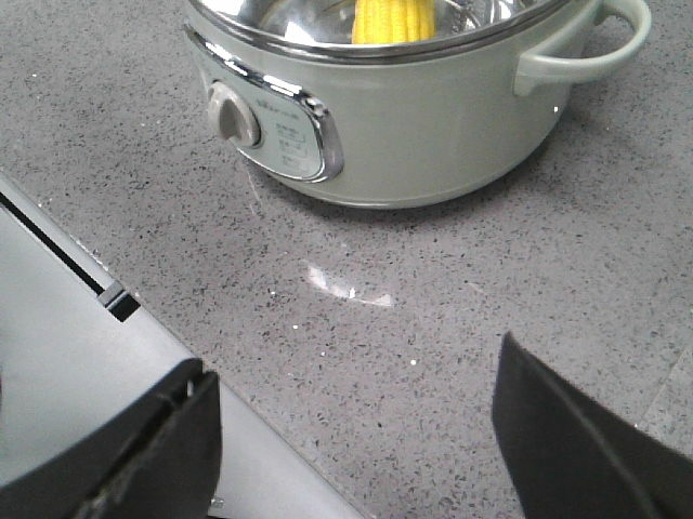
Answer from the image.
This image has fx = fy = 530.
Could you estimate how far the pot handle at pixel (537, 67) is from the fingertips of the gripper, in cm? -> 20.0 centimetres
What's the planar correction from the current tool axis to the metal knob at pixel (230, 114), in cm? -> left: 6.7 centimetres, then up: 3.6 centimetres
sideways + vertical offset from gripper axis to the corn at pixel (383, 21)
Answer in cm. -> right: 2.0 centimetres, then up: 8.5 centimetres
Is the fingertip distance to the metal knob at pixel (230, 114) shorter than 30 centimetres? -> yep
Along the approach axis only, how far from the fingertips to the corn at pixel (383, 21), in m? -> 0.252 metres
